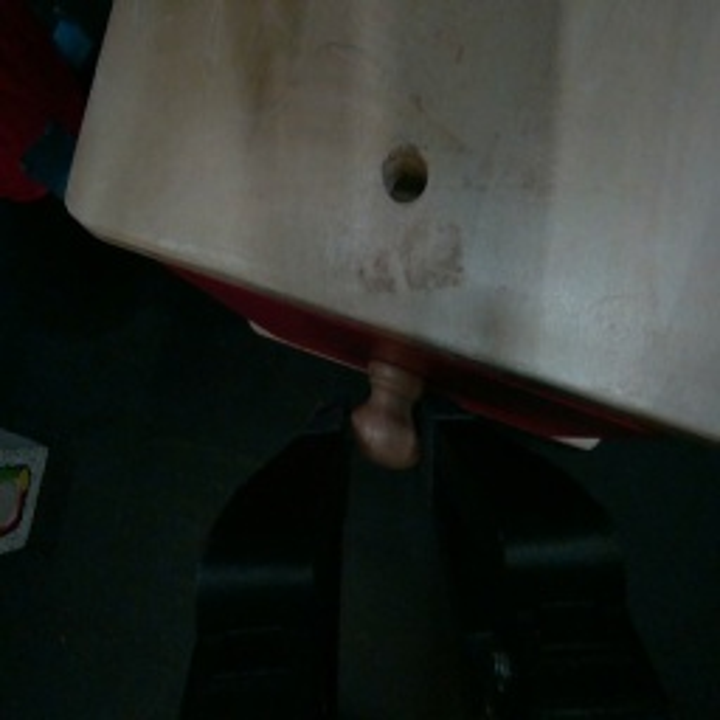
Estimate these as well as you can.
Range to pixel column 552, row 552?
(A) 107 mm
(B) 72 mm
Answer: B
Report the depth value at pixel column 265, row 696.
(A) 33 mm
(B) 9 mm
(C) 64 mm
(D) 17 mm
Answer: C
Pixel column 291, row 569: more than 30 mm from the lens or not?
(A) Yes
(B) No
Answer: A
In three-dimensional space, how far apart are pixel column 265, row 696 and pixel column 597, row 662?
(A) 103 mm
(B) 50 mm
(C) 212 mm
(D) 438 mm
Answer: B
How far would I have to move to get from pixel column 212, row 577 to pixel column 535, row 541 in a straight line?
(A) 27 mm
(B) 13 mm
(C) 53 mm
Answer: C
